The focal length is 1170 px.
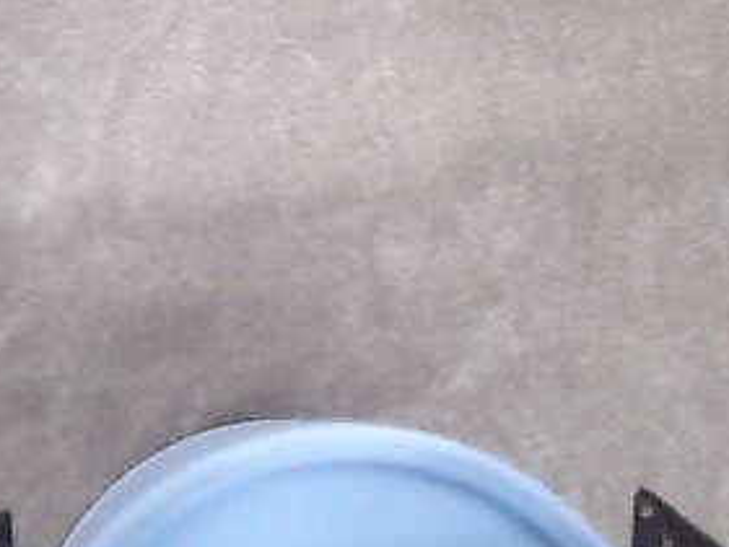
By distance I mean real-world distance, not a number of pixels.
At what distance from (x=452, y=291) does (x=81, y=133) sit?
0.075 metres

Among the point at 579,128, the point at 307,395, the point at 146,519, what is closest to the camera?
the point at 146,519

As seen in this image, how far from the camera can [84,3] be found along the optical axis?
0.224m

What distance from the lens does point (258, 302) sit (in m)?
0.214

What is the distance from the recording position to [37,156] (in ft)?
0.705

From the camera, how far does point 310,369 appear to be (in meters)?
0.212

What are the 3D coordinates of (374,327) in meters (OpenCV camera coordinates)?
(0.002, 0.010, 0.216)

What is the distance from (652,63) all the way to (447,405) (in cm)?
8.2

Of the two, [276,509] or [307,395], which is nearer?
[276,509]

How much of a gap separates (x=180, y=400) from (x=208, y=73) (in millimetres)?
63

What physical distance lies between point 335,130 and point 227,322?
0.141 ft

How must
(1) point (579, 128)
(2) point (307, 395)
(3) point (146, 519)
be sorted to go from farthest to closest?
1. (1) point (579, 128)
2. (2) point (307, 395)
3. (3) point (146, 519)

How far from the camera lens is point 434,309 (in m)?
0.218

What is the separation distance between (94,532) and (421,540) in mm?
27

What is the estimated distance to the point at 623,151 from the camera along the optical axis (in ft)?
0.760

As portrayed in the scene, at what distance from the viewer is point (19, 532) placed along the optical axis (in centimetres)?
19.8

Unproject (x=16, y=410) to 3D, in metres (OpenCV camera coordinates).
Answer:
(-0.060, 0.024, 0.203)

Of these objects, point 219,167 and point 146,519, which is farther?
point 219,167

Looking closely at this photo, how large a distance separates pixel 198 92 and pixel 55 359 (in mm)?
57

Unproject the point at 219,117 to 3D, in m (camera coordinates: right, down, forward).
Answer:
(-0.028, -0.030, 0.222)

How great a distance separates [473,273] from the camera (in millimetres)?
221

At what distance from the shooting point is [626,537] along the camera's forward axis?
0.212 meters

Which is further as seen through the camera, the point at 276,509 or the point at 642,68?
the point at 642,68
